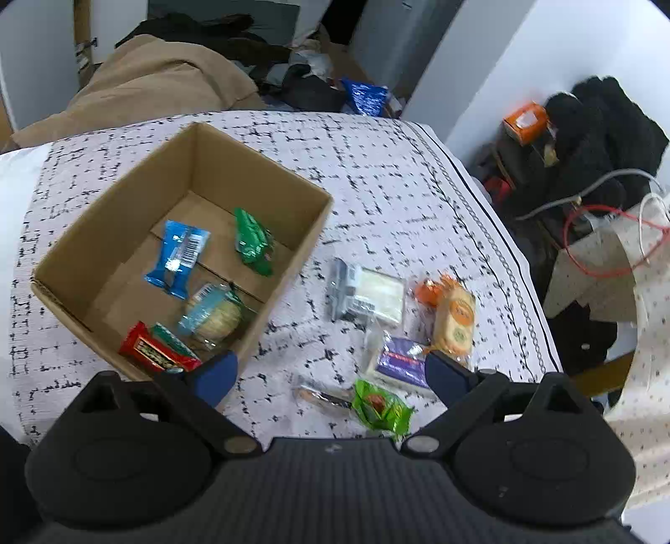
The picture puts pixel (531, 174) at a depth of 0.671 m.
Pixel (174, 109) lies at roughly 0.457 m from the camera.
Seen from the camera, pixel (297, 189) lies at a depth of 0.252 m.
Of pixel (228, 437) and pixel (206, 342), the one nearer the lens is pixel (228, 437).
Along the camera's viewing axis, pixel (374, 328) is 0.278 m out.
